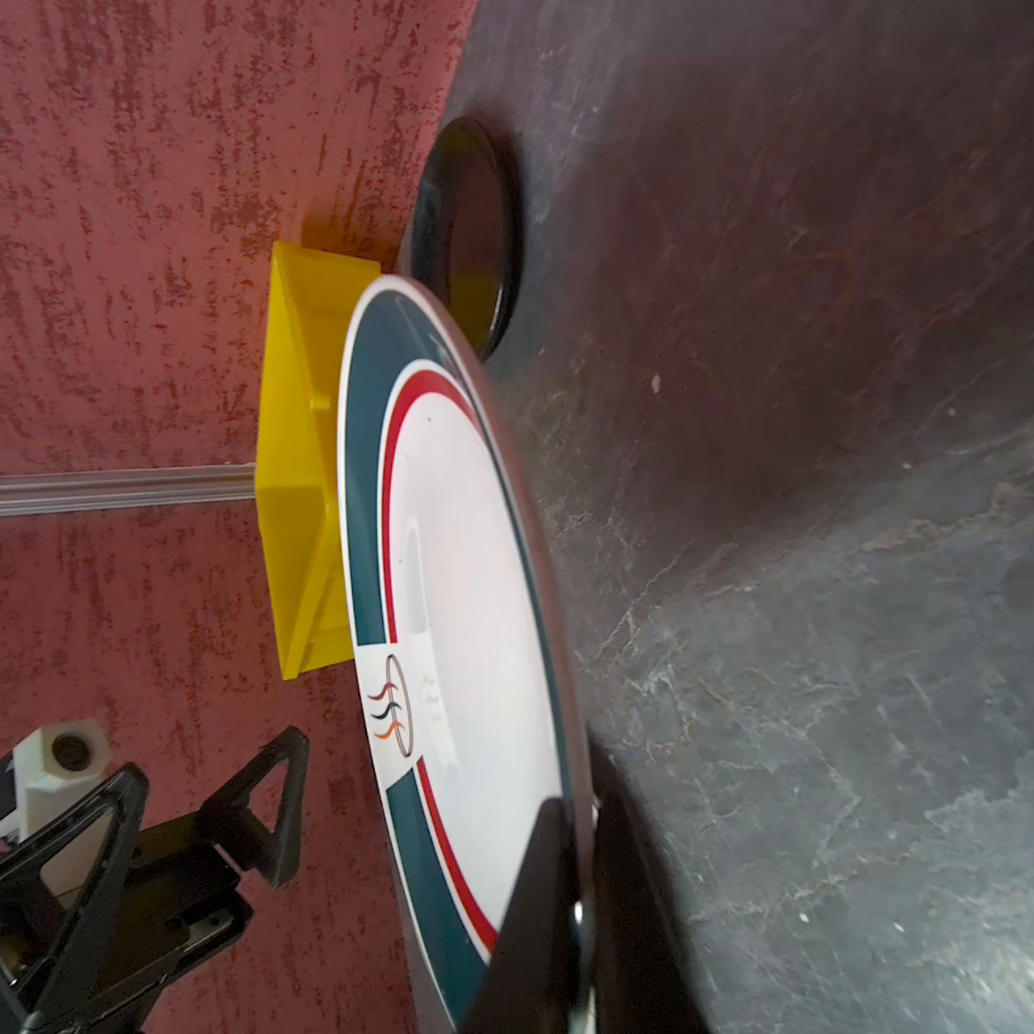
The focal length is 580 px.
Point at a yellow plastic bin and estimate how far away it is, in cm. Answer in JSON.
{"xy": [320, 282], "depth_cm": 46.6}
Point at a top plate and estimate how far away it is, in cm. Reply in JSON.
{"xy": [453, 601], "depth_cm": 17.3}
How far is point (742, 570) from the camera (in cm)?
22.4
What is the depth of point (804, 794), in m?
0.21
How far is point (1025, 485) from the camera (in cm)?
14.7
